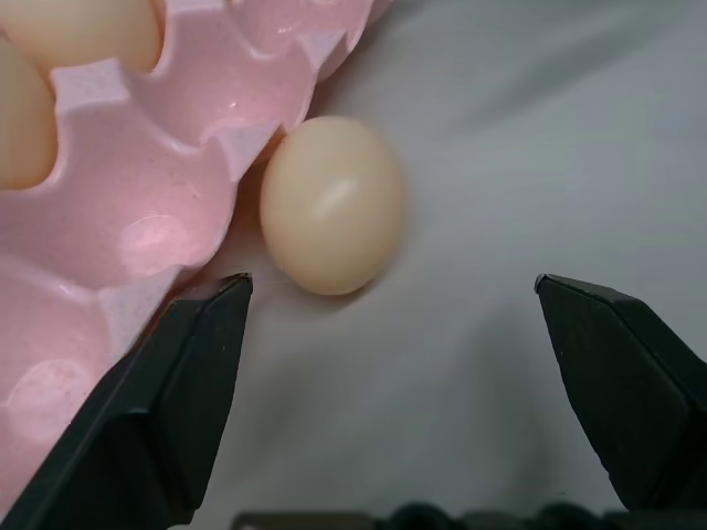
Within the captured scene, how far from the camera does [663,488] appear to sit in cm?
6.3

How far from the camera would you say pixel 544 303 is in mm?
100

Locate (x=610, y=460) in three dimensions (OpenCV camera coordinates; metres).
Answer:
(0.045, 0.034, 0.075)

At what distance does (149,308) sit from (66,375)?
0.028 meters

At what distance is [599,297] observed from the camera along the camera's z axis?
3.20 inches

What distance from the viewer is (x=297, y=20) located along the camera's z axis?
0.473 feet

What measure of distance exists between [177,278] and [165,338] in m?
0.029

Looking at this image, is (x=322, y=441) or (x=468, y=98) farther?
(x=468, y=98)

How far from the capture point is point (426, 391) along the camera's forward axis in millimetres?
106

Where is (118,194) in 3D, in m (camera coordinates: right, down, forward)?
(-0.060, -0.019, 0.110)

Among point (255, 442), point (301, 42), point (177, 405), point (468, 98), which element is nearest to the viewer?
point (177, 405)

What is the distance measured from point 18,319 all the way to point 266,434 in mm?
58

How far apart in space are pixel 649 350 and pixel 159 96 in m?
0.123

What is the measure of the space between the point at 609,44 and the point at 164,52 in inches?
7.10

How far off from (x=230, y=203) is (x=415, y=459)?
0.244 ft

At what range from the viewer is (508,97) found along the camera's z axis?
163mm

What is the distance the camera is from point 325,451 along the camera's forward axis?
3.85 inches

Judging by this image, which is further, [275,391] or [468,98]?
[468,98]

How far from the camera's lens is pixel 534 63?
0.175m

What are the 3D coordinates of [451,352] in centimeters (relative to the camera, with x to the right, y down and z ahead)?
(2.5, 2.2, 11.1)

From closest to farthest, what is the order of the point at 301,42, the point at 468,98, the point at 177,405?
the point at 177,405, the point at 301,42, the point at 468,98

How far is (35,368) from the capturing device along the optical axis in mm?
96

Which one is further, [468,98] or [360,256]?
[468,98]
